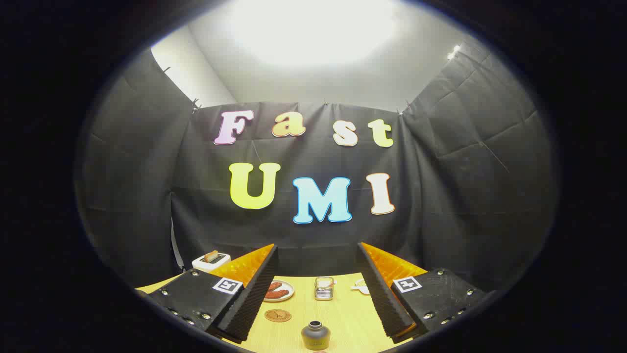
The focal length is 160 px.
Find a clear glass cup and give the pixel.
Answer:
[324,288]

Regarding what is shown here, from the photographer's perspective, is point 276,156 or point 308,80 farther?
point 308,80

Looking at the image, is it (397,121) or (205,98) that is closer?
(397,121)

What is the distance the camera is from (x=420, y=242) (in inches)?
30.30

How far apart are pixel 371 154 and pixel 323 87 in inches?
88.19

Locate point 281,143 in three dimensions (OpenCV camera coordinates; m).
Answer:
(-0.236, -0.300, 1.010)

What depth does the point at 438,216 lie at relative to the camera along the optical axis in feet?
2.208

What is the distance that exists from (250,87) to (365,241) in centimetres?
348.2

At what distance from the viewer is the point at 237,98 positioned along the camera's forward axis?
2778mm

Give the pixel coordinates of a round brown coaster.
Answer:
(277,315)

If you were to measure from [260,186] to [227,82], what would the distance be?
3.194m

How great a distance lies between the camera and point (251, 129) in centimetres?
104.1

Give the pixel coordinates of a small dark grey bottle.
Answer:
(315, 335)

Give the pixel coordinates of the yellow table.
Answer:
[343, 314]

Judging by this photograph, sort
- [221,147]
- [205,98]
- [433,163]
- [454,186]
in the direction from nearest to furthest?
[454,186], [433,163], [221,147], [205,98]

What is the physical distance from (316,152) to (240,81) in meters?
2.920

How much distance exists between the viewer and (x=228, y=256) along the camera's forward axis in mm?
616

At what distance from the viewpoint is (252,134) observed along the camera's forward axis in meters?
1.028

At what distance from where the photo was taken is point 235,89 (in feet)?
8.224

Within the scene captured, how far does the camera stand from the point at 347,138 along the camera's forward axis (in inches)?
40.69

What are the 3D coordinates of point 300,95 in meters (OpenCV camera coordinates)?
(-0.340, -1.925, 2.632)
